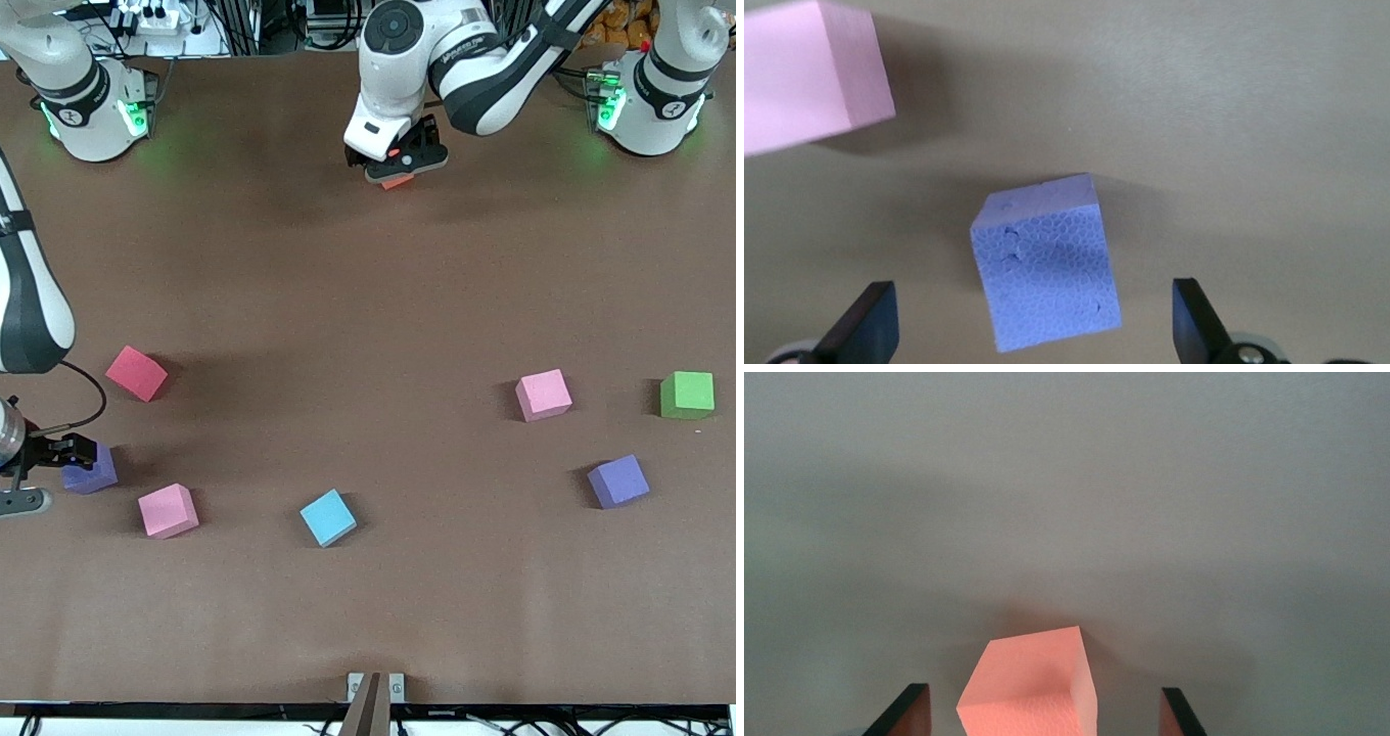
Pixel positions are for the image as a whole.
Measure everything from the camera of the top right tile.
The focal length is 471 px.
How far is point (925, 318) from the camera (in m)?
0.274
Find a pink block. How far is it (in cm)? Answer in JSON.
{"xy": [788, 76], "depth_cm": 20.2}
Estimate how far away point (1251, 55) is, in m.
0.262
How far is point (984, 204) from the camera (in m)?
0.246
